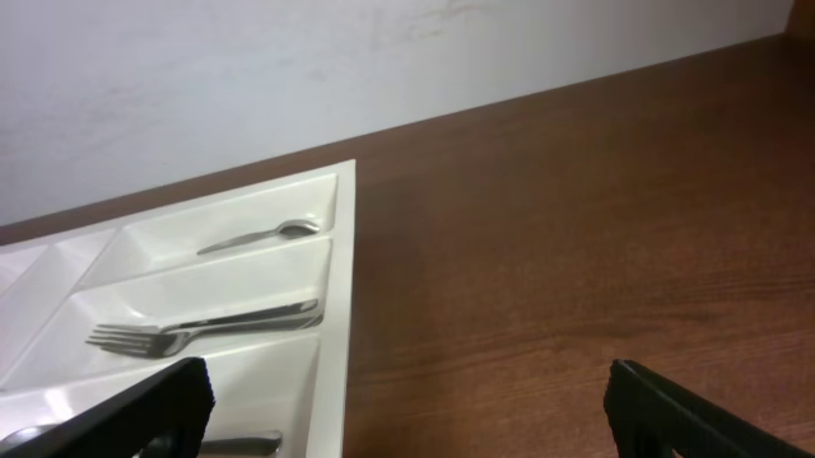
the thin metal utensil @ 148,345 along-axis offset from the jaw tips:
20.0 cm.
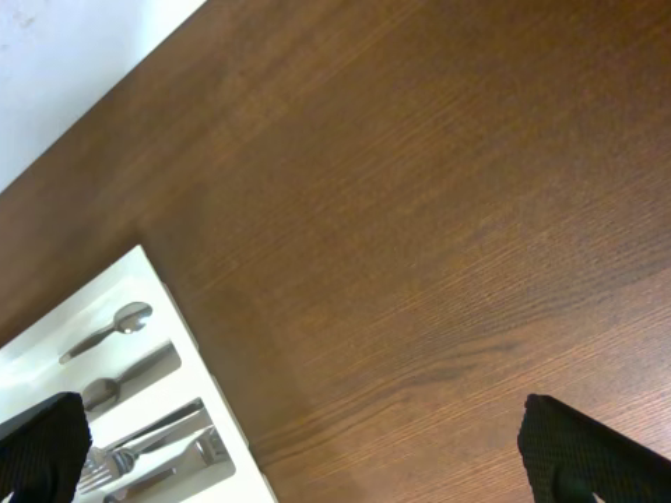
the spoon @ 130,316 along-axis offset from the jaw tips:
32.1 cm.
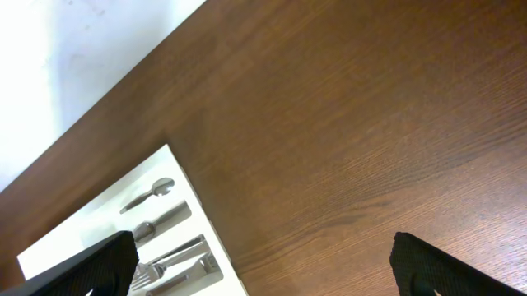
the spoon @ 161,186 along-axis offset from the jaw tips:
32.1 cm.
